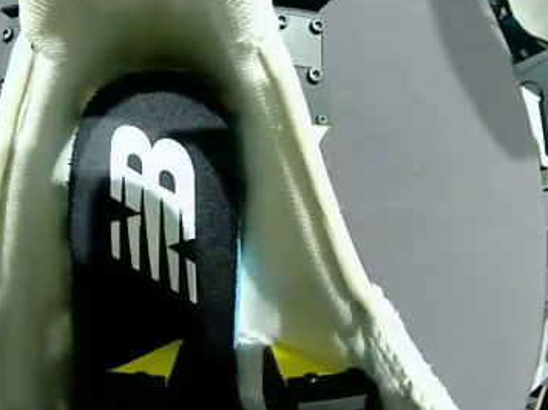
What's the depth to pixel [233, 225]? No need to be exact. approximately 10 cm
What distance separates the insole at pixel [153, 211] from the camera? No need to be exact. approximately 9 cm
Need depth of pixel [399, 276] from the camera. No need to be exact. approximately 18 cm
How far would I have to move to get from the insole at pixel [153, 211] to pixel [399, 276] in a straight line? No need to be exact. approximately 14 cm
Is pixel [64, 201] more remote from the camera than pixel [345, 130]? Write 1 for yes and 0 for no. 0
Which is closest to the camera between pixel [107, 91] and pixel [471, 255]? pixel [107, 91]
Roughly how far is pixel [471, 255] from pixel [345, 130] in the actual scene? No need to be exact. approximately 13 cm
What depth does the camera see pixel [442, 47] at? No need to be exact. approximately 22 cm
